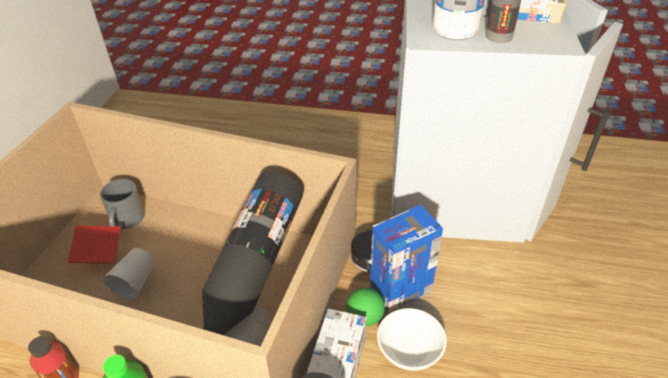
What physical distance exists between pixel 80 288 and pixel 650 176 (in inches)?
48.21

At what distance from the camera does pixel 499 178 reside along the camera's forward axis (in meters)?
1.005

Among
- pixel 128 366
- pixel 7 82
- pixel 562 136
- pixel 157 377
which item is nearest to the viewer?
pixel 128 366

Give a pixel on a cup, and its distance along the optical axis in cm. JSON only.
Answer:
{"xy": [130, 272], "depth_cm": 99.2}

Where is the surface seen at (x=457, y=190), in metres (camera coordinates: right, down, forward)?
(0.230, 0.002, 1.035)

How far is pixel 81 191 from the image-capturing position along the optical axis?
1185 mm

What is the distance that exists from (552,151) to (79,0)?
112.7cm

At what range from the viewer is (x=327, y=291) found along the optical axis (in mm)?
966

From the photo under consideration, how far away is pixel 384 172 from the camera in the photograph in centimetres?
127.1

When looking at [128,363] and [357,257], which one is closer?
[128,363]

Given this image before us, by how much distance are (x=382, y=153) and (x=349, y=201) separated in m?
0.359

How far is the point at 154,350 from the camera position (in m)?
0.793

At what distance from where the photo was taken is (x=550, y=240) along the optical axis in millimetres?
1117

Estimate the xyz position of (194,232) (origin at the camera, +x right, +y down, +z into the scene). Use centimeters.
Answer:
(-28.8, 9.0, 114.2)

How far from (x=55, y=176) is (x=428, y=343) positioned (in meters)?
0.785

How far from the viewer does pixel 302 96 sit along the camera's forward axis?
2569 millimetres

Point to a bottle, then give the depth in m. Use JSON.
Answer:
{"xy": [250, 252], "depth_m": 0.881}

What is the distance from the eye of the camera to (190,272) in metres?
1.069

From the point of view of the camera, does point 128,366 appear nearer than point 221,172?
Yes

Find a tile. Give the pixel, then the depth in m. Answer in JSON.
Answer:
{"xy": [94, 244], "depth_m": 1.061}

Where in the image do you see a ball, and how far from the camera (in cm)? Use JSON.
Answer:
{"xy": [366, 305], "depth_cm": 93.7}
